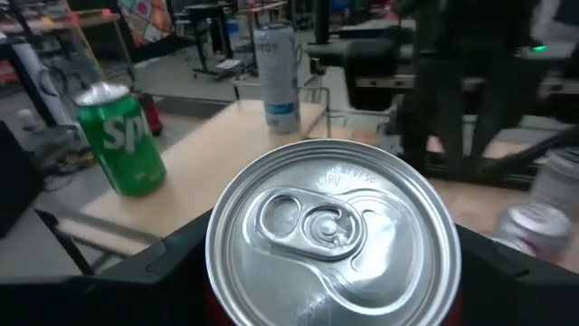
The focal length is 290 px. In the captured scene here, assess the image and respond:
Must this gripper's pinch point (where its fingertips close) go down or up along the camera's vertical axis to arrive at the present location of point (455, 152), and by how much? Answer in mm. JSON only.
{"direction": "up", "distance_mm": 27}

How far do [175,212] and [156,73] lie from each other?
197.74 inches

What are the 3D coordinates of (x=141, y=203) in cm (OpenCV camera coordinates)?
(-18.0, 4.5, 34.9)

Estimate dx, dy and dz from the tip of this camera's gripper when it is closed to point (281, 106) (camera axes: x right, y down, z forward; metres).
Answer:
(-0.026, -0.109, 0.334)

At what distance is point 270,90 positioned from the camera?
0.433m

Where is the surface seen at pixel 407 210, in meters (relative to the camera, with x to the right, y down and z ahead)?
(0.029, 0.011, 0.072)

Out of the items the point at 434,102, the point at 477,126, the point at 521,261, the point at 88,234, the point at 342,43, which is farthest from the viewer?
the point at 342,43

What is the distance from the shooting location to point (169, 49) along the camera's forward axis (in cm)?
542.8

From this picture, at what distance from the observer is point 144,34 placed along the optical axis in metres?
5.202

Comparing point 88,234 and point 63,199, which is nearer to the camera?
point 88,234

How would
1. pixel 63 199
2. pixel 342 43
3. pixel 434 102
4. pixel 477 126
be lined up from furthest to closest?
pixel 63 199, pixel 342 43, pixel 434 102, pixel 477 126

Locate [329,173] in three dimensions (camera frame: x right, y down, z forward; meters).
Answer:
(0.010, 0.002, 0.079)

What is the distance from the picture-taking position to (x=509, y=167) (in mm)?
512

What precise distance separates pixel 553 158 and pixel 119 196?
0.529 meters

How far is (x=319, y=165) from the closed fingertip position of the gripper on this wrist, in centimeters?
3.5

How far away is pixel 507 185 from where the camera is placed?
52.5cm

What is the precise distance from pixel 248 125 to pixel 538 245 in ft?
1.380

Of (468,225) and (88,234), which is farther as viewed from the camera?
(468,225)

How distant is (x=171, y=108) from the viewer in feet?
11.189

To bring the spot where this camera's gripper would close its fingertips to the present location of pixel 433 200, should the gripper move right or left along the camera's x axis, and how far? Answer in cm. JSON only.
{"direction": "right", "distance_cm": 2.4}

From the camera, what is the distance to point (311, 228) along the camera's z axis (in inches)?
2.75

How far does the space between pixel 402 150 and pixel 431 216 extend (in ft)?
1.919

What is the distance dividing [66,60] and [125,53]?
0.646 meters

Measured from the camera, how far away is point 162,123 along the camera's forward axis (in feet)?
10.113

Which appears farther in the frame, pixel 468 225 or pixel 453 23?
pixel 468 225

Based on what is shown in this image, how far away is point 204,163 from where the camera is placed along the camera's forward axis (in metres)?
0.416

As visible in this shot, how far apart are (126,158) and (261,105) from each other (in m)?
0.311
